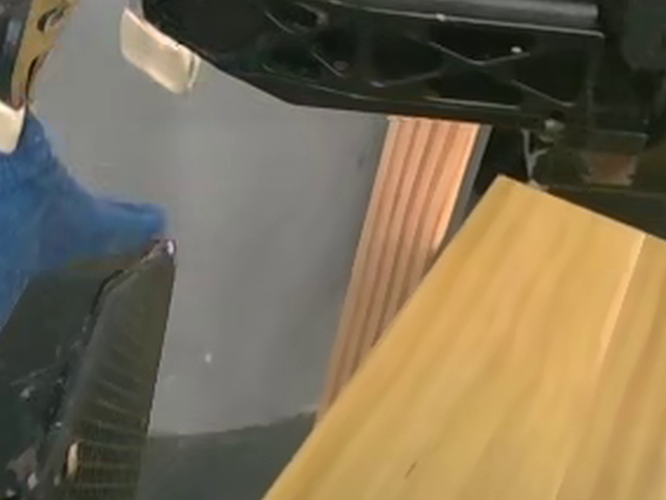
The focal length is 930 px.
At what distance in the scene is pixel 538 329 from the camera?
456 millimetres

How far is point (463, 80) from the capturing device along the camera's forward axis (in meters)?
0.135

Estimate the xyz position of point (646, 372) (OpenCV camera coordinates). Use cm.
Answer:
(15.1, 5.9, 44.1)

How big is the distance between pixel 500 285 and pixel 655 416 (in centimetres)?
10.7

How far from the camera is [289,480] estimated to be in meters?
0.353

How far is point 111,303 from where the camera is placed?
0.261 ft

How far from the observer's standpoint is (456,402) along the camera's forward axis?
40.2 centimetres

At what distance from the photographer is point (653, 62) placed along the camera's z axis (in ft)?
0.420

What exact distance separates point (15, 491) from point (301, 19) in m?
0.085

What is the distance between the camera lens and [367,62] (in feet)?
0.436

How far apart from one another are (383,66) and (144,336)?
0.062 metres

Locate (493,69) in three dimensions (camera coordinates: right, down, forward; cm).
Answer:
(2.3, -2.6, 13.3)

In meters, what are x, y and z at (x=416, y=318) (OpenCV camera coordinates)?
(0.040, 0.033, 0.448)

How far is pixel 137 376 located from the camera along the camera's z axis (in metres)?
0.087

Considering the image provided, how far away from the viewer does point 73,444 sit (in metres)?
0.068
